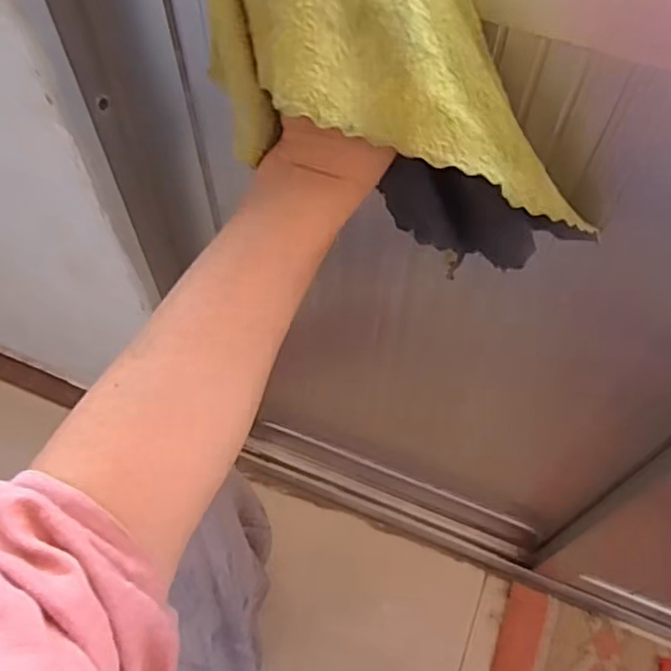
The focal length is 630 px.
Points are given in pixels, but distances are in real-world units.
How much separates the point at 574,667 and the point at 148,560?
2.547ft

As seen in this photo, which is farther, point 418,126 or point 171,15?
point 171,15

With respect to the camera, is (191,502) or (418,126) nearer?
(418,126)

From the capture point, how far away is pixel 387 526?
97.2 cm

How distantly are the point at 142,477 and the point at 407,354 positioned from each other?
0.64 m

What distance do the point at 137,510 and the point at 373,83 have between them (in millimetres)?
210

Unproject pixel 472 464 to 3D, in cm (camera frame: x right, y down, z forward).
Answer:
(19.4, 18.0, 88.0)

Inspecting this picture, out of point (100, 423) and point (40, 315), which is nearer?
point (100, 423)

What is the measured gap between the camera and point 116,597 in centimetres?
25.3

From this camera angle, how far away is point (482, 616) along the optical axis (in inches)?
35.17

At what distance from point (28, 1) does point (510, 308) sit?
1.935ft

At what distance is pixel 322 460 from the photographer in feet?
3.19

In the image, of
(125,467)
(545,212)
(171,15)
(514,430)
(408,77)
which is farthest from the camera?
(514,430)

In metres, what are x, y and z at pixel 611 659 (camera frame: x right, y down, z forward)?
(0.379, 0.442, 0.851)

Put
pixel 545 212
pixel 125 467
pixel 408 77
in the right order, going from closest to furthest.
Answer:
pixel 408 77, pixel 125 467, pixel 545 212

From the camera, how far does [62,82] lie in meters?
0.40

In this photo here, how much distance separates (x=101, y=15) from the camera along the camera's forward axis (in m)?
0.42

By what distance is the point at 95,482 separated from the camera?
0.28 meters

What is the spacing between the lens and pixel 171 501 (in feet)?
0.97

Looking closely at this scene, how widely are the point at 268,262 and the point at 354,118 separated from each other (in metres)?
0.08

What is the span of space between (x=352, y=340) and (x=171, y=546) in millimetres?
635

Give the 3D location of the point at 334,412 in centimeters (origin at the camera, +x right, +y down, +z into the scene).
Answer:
(0.1, 11.5, 95.4)

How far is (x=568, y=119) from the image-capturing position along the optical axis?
32.6 centimetres
